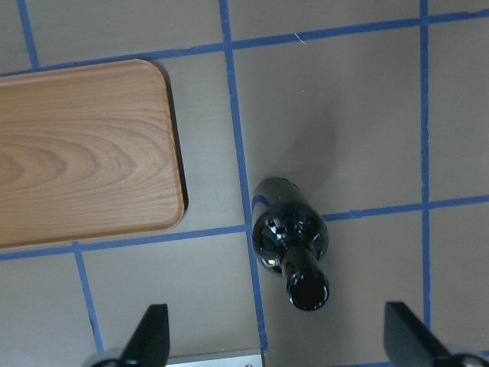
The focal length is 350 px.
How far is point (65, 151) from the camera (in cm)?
46.1
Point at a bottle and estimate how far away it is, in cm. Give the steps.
Pixel: (289, 231)
Edge pixels: (253, 244), (328, 243)
Apparent span = sqrt((328 - 253)^2 + (244 - 243)^2) = 75 px
Real span: about 6.9 cm
Distance = focal length * real span / apparent span = 350 * 6.9 / 75 = 32.2 cm
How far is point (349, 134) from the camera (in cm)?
46.1
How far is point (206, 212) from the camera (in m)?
0.48
